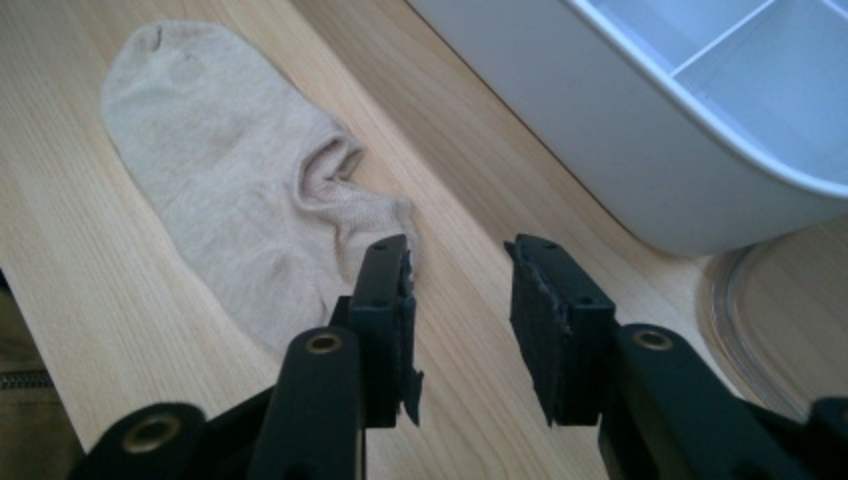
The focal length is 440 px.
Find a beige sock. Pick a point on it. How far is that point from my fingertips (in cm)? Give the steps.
Where the fingertips would meet: pixel (457, 265), depth ≈ 11.2 cm
Beige sock: pixel (239, 159), depth ≈ 19.6 cm
Forward = object depth − fingertip depth = 19.6 − 11.2 = 8.4 cm
Right of the fingertips ≈ -9.2 cm
Down from the fingertips ≈ -4.3 cm
Distance = √(forward² + right² + down²) = √(8.4² + (-9.2)² + (-4.3)²) = 13.2 cm
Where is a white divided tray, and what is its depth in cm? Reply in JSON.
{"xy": [679, 95], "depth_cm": 10.4}
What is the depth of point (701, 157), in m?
0.112
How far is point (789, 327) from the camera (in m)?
0.163
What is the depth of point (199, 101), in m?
0.205
